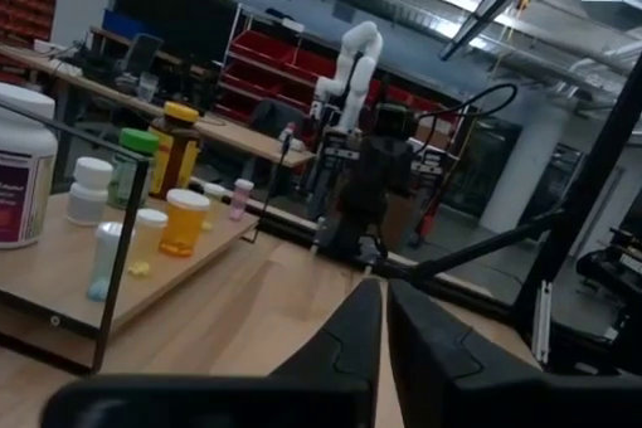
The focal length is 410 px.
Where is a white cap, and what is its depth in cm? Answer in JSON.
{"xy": [183, 197], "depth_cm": 44.2}
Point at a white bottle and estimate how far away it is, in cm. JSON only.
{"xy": [4, 150], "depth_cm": 31.7}
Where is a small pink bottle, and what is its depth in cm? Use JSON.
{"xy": [244, 186], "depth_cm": 62.0}
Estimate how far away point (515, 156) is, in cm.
481.1
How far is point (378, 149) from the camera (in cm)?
55.9
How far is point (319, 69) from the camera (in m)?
4.32
